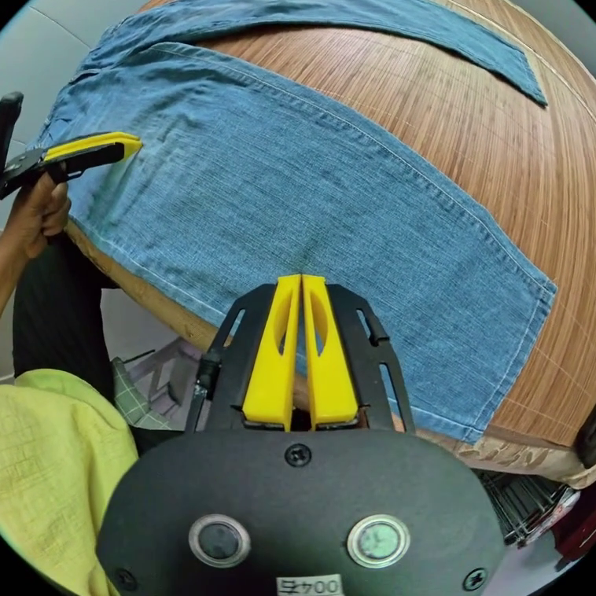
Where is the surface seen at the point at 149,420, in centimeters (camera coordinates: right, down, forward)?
(-34.0, 28.3, 39.3)

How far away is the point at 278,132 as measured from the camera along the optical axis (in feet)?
0.619

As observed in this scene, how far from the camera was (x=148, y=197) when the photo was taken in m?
0.212

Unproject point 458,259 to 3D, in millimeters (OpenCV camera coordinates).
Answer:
(156, -36, 180)

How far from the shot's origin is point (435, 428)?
19.2cm

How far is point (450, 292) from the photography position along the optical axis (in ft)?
0.607

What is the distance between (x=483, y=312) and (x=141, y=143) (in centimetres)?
46.5

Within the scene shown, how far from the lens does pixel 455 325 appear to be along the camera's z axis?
18.8cm

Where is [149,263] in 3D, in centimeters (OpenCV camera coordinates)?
(-16.5, -3.6, 21.0)

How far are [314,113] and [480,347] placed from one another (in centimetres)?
30.5

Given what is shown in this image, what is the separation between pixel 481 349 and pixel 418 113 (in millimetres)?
269

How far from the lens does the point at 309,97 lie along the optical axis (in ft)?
0.590

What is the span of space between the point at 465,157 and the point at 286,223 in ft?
0.701

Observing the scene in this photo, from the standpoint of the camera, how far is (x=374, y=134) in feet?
0.584

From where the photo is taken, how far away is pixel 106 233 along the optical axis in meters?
0.221

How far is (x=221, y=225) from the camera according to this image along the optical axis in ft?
0.665

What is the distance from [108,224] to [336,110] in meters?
0.317

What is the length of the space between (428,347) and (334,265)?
12.4cm
